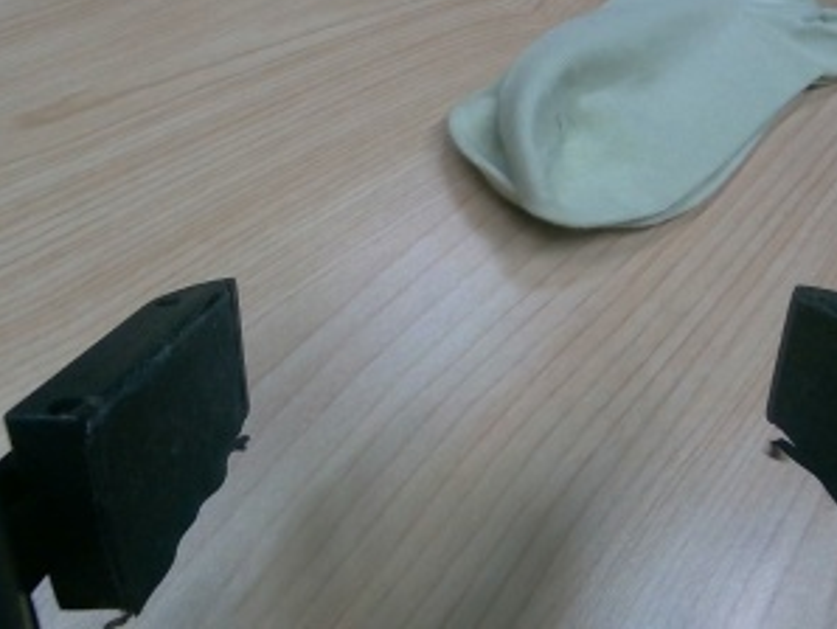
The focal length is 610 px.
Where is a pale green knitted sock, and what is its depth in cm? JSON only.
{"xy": [610, 130], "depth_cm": 18.2}
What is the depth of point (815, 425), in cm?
8.4
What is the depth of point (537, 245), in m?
0.167
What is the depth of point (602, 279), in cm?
16.4
